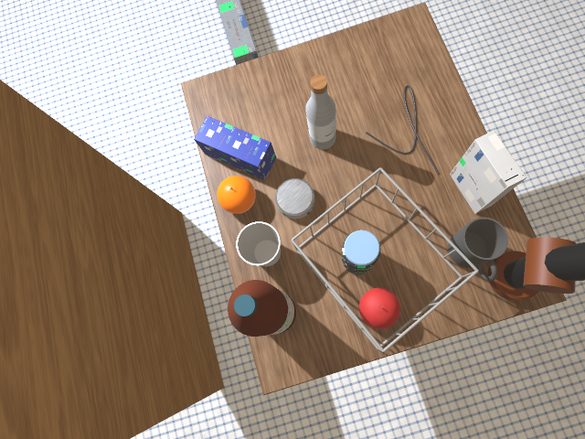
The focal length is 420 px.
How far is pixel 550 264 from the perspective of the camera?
0.668 m

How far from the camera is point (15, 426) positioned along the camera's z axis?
25.34 inches

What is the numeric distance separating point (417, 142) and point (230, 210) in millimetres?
443

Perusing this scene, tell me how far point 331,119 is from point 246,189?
227 millimetres

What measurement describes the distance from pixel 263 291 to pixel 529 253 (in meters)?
0.448

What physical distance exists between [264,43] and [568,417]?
2.049 metres

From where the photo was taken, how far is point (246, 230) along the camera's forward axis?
84.2 centimetres

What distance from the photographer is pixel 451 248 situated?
865 millimetres

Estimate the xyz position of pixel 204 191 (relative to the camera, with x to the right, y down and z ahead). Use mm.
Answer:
(-404, -128, 1938)

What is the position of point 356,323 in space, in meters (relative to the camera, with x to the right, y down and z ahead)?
(0.130, 0.212, 0.867)

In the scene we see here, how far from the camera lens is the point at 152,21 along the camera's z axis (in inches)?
86.59

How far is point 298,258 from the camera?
0.916m

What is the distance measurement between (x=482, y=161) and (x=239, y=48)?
1347 mm

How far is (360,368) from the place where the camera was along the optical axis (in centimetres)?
168.6

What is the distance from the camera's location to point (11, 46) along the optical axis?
225.3cm

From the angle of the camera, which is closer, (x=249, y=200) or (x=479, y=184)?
(x=479, y=184)

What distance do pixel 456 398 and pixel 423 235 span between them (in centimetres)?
104.0

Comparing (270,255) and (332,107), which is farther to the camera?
(270,255)

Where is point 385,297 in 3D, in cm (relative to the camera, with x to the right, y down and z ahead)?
(17.7, 14.9, 81.0)

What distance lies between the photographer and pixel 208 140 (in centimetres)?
91.1
